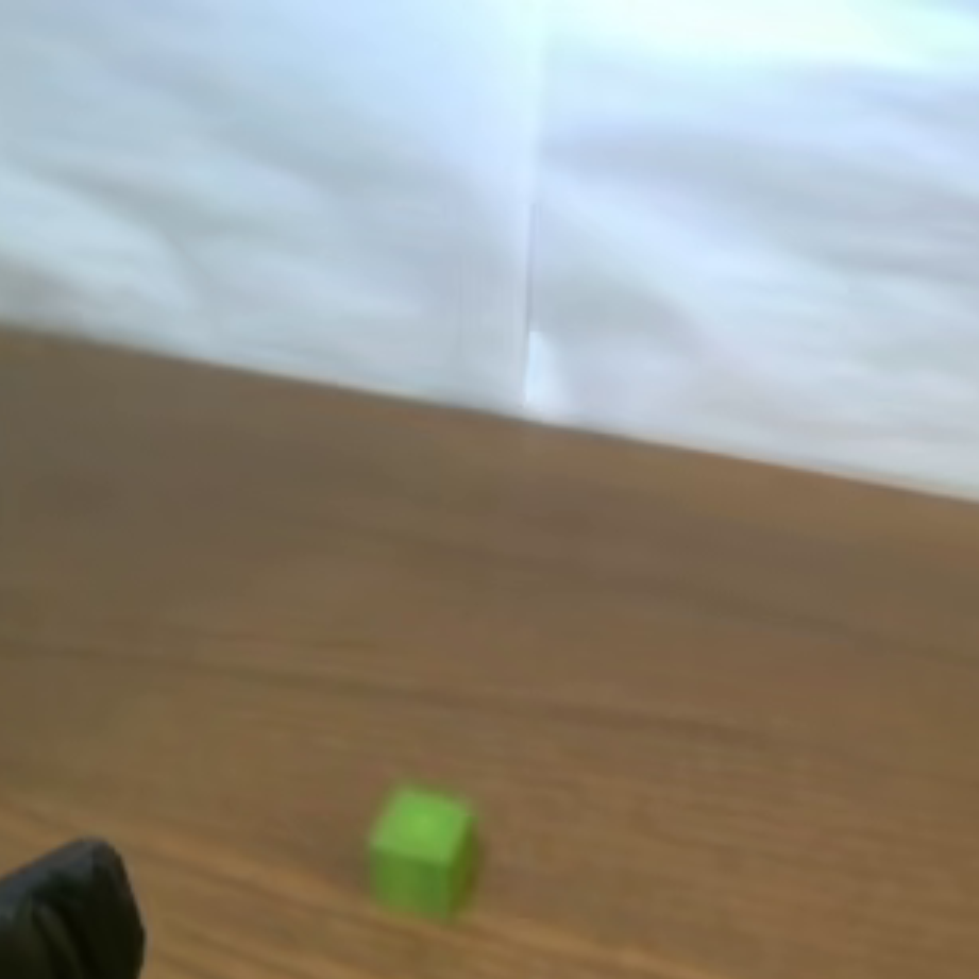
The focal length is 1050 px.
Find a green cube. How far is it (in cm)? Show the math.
Pixel: (422, 843)
Endpoints: (422, 789), (422, 913)
Span in pixels = 913 − 789 = 124 px
Actual span ≈ 3.9 cm
Distance = focal length × actual span ÷ span in pixels = 1050 × 3.9 ÷ 124 = 33.0 cm
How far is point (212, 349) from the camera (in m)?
0.71
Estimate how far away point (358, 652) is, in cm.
45.0
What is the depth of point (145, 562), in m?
0.49
